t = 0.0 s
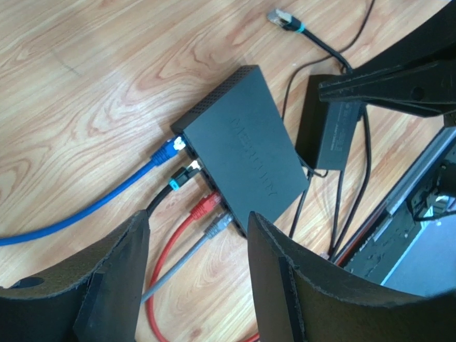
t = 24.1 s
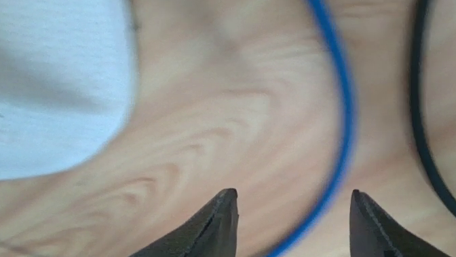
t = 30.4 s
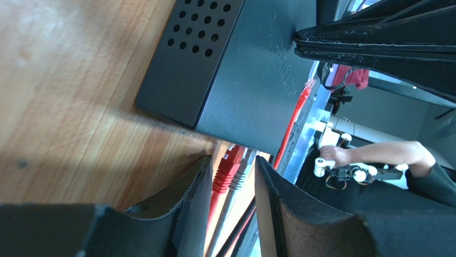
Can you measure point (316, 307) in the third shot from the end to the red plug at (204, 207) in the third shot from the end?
approx. 268 mm
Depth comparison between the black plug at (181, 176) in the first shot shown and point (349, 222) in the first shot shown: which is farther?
point (349, 222) in the first shot shown
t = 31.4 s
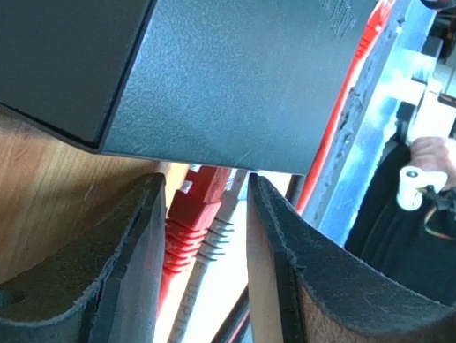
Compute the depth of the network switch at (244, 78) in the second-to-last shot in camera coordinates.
approx. 95 mm
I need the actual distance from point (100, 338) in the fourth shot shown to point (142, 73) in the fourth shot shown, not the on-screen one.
approx. 32 mm
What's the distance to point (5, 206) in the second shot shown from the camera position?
approx. 274 mm
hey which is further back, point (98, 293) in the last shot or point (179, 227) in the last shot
point (179, 227) in the last shot
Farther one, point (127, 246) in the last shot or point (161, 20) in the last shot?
point (127, 246) in the last shot
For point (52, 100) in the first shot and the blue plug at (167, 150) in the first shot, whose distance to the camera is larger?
the blue plug at (167, 150) in the first shot
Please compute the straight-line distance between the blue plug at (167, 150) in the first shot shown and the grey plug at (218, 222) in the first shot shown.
approx. 98 mm
